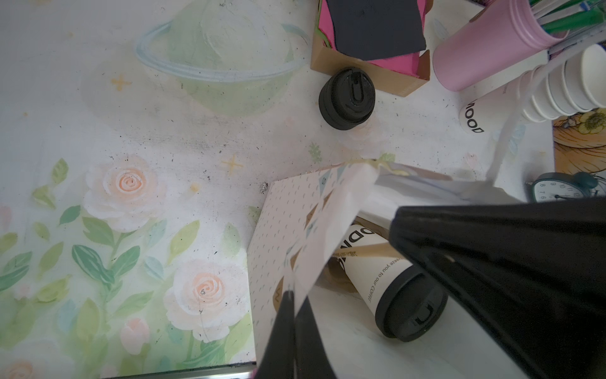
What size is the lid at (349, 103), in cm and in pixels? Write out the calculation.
Actual size: about 8.5 cm
Edges: (332, 76), (362, 122)
Size in pixels = sqrt((362 - 332)^2 + (122 - 76)^2) = 55 px
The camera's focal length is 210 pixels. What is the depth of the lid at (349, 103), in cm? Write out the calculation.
Distance = focal length * actual size / size in pixels = 210 * 8.5 / 55 = 32.5 cm
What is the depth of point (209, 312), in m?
0.30
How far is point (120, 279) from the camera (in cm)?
27.8
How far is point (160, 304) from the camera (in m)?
0.29
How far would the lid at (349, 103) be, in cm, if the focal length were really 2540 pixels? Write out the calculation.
Distance = focal length * actual size / size in pixels = 2540 * 8.5 / 55 = 392.5 cm
